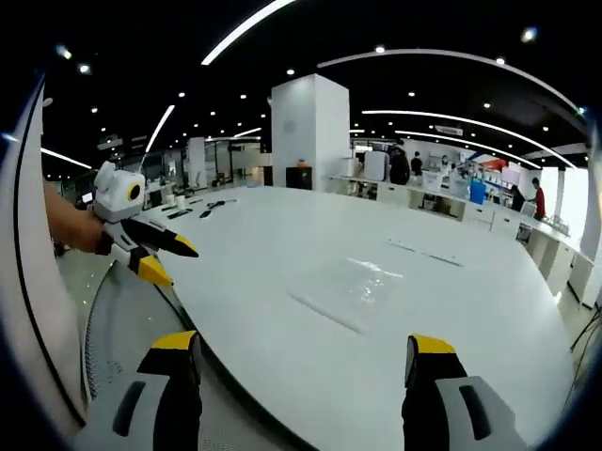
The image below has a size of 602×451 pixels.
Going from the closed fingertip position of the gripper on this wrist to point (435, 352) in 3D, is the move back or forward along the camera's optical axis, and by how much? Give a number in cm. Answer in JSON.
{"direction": "back", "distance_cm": 5.5}

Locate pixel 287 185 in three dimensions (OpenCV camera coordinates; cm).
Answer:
(-23.4, -91.8, 312.6)

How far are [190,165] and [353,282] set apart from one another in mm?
6824

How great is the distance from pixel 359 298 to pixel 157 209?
150.4 centimetres

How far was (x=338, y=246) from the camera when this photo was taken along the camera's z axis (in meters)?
0.589

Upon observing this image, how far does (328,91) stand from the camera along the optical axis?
2610 millimetres

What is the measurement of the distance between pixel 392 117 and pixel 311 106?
3.798 metres

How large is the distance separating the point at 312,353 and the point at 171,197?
1554mm

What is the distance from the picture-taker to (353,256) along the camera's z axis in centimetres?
53.4

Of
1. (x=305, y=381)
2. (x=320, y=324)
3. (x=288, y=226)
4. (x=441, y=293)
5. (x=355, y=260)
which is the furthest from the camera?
(x=288, y=226)

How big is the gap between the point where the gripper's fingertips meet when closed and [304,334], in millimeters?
188

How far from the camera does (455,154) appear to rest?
455.9 centimetres

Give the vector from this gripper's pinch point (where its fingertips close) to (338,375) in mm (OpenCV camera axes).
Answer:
(37, 123, 91)

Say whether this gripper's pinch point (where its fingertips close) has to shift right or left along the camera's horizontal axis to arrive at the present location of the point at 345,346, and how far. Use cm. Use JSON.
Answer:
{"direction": "right", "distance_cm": 5.5}

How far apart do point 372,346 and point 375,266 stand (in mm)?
251

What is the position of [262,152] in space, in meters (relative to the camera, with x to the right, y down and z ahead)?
(-0.787, -1.817, 3.687)

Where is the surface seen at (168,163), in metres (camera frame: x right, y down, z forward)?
(-4.563, -2.693, 5.321)

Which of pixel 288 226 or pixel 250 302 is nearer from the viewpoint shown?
pixel 250 302

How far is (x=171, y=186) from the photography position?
4.474 meters

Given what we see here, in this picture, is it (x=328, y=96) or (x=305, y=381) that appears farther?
(x=328, y=96)

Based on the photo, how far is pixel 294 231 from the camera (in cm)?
70.8

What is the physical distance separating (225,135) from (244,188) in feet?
17.286

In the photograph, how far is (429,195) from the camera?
13.999ft

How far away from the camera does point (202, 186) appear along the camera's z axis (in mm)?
5844

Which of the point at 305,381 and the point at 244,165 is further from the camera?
the point at 244,165

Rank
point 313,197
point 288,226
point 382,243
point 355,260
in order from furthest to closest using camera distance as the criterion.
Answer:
point 313,197 → point 288,226 → point 382,243 → point 355,260

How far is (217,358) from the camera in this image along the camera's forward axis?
0.790 feet
